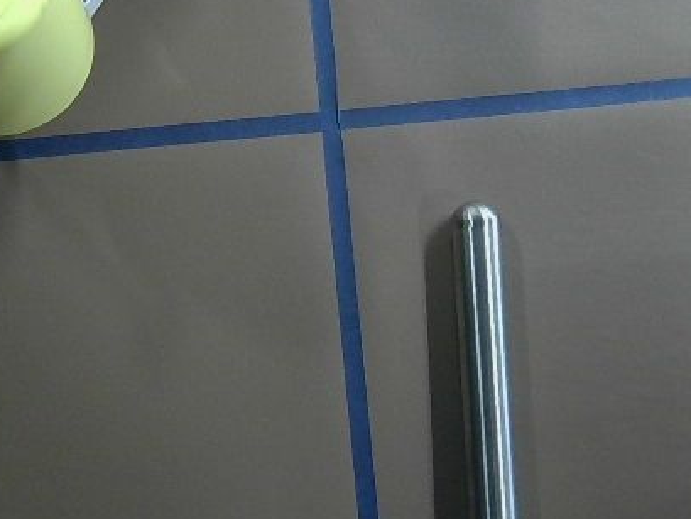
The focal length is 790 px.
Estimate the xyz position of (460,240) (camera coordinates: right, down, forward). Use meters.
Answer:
(0.054, -0.009, 0.371)

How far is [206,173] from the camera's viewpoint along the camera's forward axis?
0.376 meters

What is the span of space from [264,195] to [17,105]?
0.135 meters

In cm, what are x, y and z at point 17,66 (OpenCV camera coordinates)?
(-10.3, -6.1, 24.2)

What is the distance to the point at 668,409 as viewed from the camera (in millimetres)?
394

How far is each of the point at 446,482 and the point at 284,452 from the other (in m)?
0.080

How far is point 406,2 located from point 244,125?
0.099m

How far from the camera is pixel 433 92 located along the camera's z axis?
38.0cm

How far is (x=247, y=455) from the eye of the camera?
1.261 feet

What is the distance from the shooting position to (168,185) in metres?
0.376

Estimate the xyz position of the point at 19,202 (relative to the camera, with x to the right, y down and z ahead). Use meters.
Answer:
(-0.156, -0.028, 0.372)

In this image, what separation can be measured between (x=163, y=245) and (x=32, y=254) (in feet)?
0.204

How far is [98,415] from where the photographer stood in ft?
1.246

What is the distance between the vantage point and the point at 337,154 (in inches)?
14.93

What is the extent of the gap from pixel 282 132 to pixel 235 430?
145mm

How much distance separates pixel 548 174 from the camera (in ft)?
1.263

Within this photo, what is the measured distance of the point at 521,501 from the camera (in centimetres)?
39.2

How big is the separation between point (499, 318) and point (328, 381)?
0.087 meters
